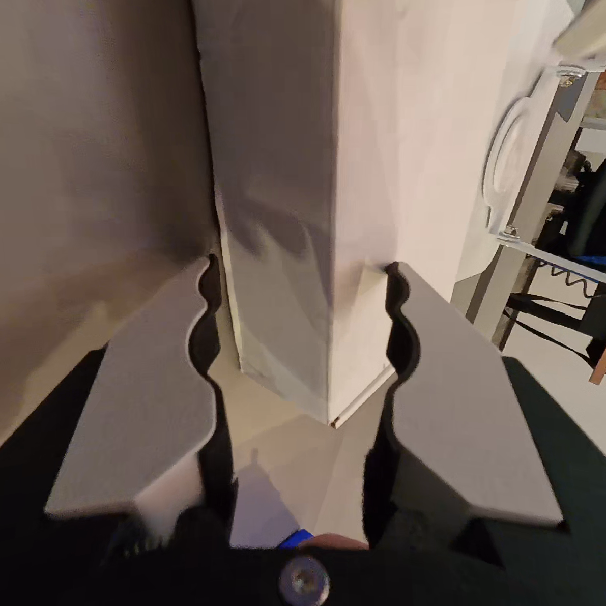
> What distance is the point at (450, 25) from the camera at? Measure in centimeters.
roughly 11.7 centimetres
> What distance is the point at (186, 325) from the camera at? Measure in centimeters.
roughly 9.9 centimetres
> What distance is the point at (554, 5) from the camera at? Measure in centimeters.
roughly 30.0 centimetres
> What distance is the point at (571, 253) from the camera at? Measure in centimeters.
roughly 224.8 centimetres
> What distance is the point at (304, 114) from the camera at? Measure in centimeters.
roughly 10.4 centimetres
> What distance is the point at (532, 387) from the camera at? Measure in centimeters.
roughly 8.3 centimetres
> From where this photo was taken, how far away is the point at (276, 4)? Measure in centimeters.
roughly 9.5 centimetres
